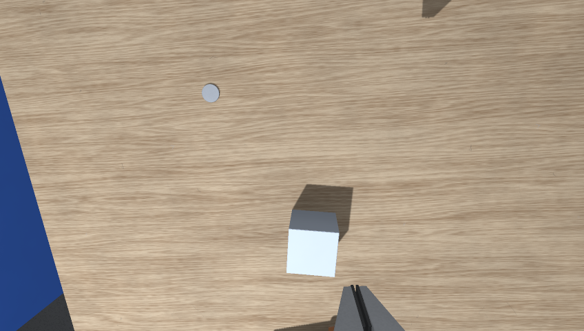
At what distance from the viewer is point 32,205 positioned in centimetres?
52.6

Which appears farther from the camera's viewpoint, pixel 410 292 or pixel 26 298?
pixel 26 298

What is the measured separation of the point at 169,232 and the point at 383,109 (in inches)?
11.12

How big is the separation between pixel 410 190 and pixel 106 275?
386 millimetres

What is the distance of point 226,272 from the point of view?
0.355 meters

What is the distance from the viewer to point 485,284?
335 mm

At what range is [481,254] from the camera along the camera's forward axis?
0.327 metres

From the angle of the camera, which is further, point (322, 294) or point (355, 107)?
point (322, 294)

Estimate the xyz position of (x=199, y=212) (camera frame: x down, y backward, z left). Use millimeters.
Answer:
(54, -338, 108)

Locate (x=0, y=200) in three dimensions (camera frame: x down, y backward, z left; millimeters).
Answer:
(57, -474, 478)

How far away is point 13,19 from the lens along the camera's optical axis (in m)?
0.300

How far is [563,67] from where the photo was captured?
27.6 cm

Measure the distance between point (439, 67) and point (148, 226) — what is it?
36.5cm

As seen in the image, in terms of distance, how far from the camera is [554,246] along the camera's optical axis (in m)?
0.319

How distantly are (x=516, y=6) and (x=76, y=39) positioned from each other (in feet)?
1.420

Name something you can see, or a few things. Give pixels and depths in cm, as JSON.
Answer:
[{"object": "cube", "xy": [313, 243], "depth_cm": 28.4}, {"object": "coin", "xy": [210, 93], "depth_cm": 30.2}]

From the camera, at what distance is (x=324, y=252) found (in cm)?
28.5

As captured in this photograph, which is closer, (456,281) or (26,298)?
(456,281)
